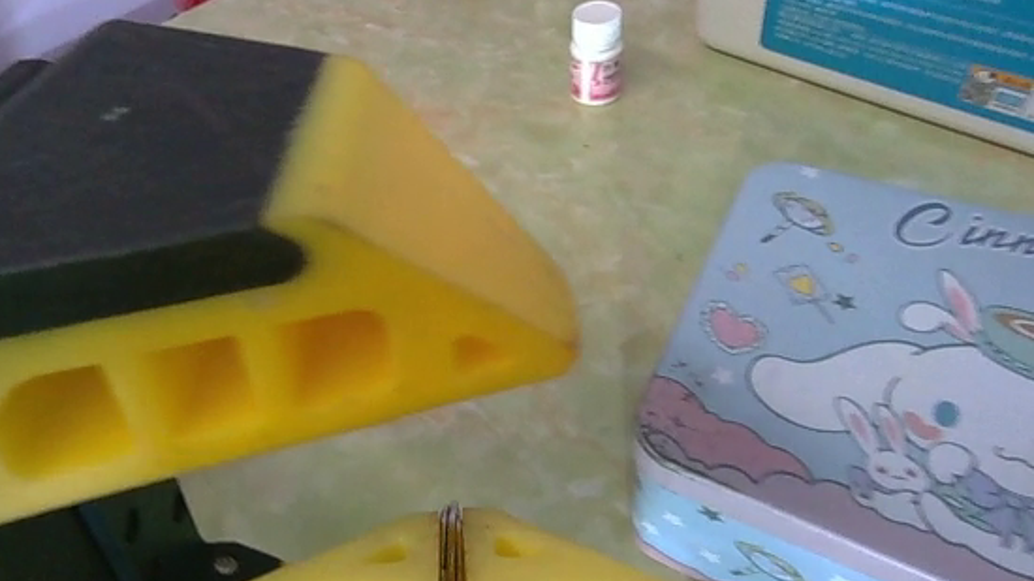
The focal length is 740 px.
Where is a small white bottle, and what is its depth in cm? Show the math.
Position in the image: (596, 76)
Edges: (595, 0), (595, 104)
Apparent span = 104 − 0 = 104 px
Real span ≈ 5.5 cm
Distance from the camera = focal length × real span ÷ apparent span = 740 × 5.5 ÷ 104 = 39.1 cm
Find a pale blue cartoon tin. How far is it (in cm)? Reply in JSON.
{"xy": [835, 414], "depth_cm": 19.5}
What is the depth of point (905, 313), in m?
0.211
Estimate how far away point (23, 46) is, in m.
0.576
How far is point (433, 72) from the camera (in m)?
0.461
